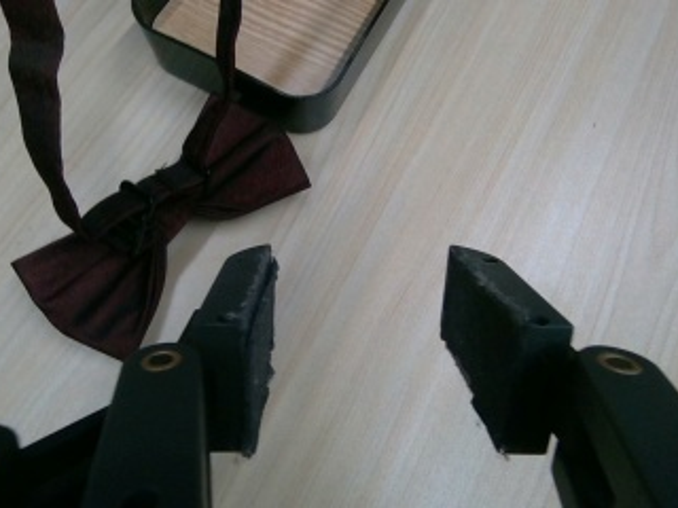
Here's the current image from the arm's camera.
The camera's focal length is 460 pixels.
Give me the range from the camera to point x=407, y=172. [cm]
21.5
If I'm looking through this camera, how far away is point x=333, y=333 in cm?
19.3
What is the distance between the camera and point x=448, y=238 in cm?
20.8
